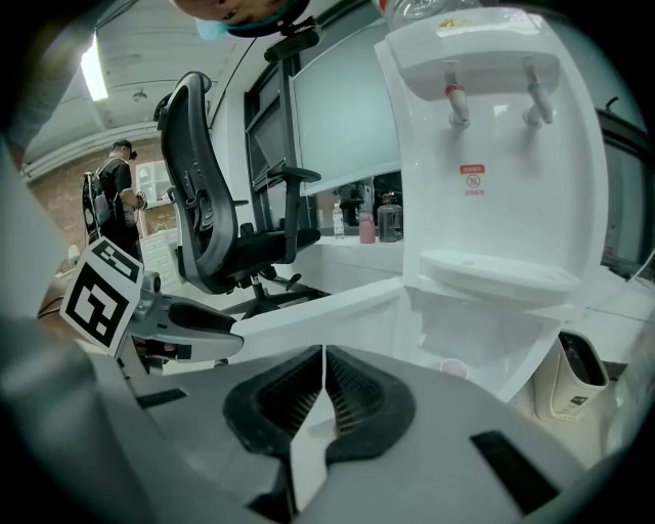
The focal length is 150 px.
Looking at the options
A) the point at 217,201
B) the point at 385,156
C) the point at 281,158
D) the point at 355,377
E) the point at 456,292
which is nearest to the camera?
the point at 355,377

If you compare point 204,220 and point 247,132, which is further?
point 247,132

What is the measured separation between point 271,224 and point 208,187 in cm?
169.9

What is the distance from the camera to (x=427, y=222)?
0.19 metres

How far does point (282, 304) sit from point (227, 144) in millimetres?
2074

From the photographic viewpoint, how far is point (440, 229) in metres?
0.19

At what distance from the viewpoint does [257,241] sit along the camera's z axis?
18.89 inches

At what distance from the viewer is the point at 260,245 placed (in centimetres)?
48.3

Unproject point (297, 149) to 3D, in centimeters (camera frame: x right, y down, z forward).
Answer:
(-25.7, -101.1, 113.0)

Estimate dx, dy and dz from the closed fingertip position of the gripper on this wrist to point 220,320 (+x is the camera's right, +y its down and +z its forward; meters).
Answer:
(-0.143, 0.022, 0.079)

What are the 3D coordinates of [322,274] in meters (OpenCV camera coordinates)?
(-0.024, 0.044, 0.869)

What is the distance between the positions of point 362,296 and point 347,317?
0.135 feet

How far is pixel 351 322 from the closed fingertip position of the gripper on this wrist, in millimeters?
119

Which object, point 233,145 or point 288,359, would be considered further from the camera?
point 233,145

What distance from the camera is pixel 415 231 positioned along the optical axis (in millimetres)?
203

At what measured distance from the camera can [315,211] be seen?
1.37 metres

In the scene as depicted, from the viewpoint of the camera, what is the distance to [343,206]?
1176mm

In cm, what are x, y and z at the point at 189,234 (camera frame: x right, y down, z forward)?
(-44.0, -10.4, 39.4)

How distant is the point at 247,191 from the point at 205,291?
1.77m

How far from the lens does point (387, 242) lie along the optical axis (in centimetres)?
71.0

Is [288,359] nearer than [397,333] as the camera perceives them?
Yes

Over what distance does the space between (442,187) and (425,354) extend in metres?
0.39

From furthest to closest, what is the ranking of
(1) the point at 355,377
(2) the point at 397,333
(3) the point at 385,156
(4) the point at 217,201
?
1. (3) the point at 385,156
2. (4) the point at 217,201
3. (2) the point at 397,333
4. (1) the point at 355,377

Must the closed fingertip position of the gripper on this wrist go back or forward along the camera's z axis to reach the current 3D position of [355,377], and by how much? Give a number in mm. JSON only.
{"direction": "back", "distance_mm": 33}

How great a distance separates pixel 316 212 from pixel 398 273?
1031mm

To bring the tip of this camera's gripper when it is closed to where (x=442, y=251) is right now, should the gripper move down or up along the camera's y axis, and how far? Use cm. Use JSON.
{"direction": "up", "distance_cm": 7.7}

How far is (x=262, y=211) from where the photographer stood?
1.90 metres
